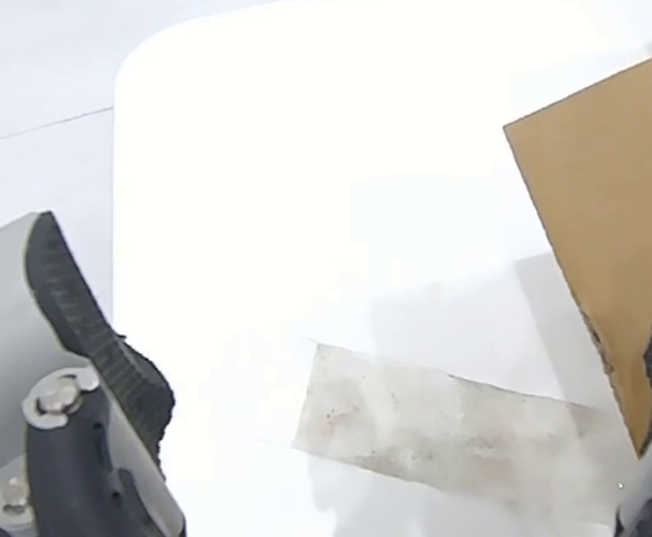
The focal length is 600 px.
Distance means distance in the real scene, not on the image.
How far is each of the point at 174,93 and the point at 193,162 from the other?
0.178 feet

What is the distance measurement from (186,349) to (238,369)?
0.090 feet

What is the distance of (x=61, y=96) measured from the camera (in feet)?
4.25

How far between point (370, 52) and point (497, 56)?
76 mm

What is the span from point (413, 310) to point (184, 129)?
17.0 centimetres

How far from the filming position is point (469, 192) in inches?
11.93

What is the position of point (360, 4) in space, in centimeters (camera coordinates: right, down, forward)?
(2.1, -16.9, 37.1)

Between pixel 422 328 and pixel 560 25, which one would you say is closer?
pixel 422 328

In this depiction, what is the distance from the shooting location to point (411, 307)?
281mm

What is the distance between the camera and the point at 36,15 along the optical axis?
1425 mm

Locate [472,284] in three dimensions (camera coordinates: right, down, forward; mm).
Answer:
(70, 8, 281)

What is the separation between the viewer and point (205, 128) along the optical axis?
1.124ft

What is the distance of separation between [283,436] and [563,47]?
10.60 inches

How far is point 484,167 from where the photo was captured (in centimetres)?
30.8

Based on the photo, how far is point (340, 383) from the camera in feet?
0.89

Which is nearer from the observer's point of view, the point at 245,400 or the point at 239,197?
the point at 245,400

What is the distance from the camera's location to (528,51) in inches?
13.30

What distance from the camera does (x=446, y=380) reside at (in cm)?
26.4

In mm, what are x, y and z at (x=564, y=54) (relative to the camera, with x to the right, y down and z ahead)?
(141, -127, 334)

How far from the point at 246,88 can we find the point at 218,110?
0.071ft
